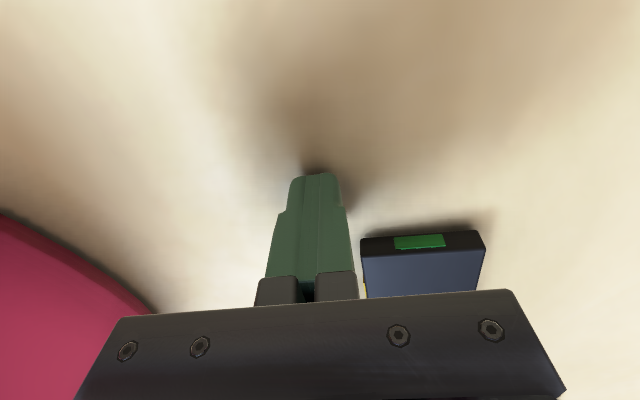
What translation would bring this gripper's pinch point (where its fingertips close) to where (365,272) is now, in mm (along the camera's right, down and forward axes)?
(24, 36, 21)

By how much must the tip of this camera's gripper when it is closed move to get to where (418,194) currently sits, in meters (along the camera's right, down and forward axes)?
(0.046, -0.006, 0.003)

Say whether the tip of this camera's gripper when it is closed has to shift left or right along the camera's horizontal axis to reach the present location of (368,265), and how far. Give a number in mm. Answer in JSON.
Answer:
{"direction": "right", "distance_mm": 25}

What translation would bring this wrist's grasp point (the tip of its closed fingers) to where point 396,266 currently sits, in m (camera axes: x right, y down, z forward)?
(0.039, 0.031, 0.015)

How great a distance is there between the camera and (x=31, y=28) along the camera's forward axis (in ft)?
0.30

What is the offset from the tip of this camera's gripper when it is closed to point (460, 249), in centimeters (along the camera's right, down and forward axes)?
(6.7, 2.1, 0.5)

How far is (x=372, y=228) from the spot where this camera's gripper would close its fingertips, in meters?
0.04

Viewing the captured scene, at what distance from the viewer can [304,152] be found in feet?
0.40

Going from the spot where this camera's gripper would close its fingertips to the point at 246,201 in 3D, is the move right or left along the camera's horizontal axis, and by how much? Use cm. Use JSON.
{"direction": "left", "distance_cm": 3.6}

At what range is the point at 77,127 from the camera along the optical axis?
11.5 cm

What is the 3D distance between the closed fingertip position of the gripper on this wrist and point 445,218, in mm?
65

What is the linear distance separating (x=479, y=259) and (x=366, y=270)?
0.181ft

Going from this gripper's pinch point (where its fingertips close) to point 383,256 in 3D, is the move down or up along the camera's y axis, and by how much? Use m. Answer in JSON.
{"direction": "down", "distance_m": 0.025}

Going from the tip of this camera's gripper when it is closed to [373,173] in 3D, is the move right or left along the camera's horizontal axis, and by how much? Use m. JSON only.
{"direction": "right", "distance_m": 0.024}

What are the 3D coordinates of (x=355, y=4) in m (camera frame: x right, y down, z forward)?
(0.011, -0.060, 0.087)

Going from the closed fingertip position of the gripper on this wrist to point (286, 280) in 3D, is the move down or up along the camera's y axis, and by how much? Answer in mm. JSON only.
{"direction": "down", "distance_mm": 19}

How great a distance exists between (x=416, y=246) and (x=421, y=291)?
3.4cm

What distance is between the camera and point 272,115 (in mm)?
110

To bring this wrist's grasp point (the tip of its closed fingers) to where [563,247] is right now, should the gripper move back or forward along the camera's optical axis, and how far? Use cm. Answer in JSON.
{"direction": "forward", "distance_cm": 2.6}

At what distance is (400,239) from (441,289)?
1.56 inches
